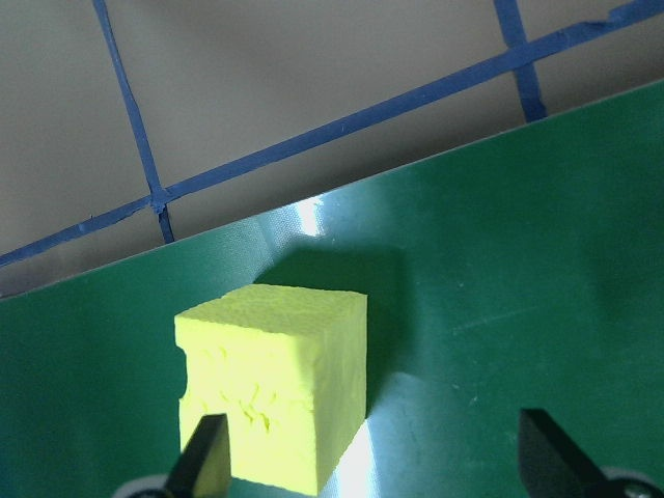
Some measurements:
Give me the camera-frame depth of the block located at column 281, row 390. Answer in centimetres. 17.3 centimetres
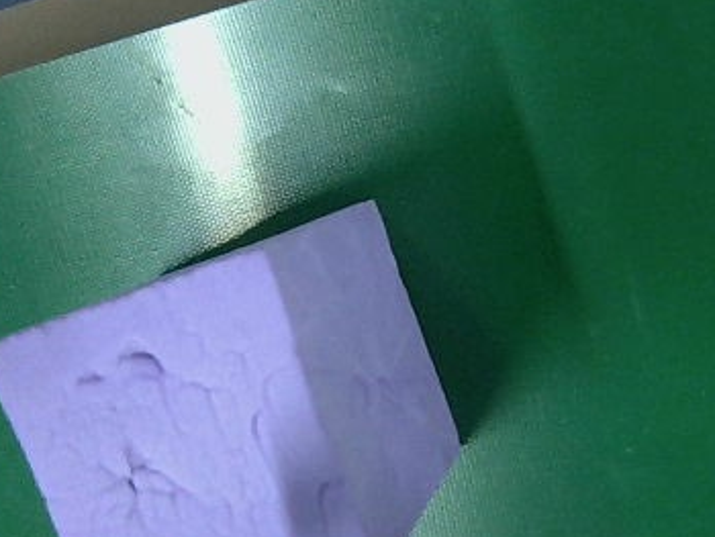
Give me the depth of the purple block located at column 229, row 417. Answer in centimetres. 16.1 centimetres
